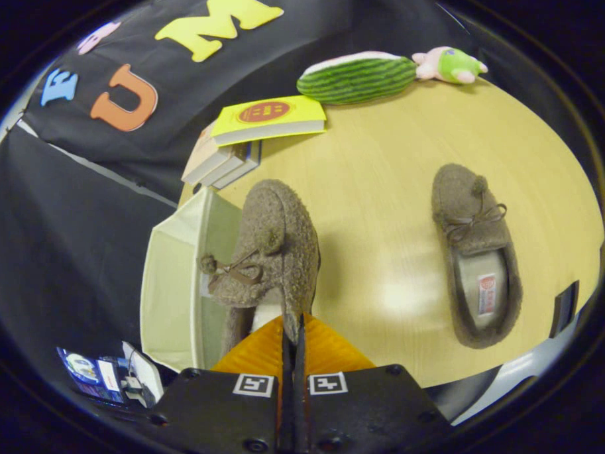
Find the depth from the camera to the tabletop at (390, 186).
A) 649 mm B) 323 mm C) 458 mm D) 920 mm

B

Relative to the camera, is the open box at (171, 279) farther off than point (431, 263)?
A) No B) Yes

B

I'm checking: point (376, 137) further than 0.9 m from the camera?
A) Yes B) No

B

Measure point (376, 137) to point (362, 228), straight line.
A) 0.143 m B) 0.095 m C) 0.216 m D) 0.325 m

C

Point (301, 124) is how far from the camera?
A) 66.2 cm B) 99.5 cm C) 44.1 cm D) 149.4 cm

C

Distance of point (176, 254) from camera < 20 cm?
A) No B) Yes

A

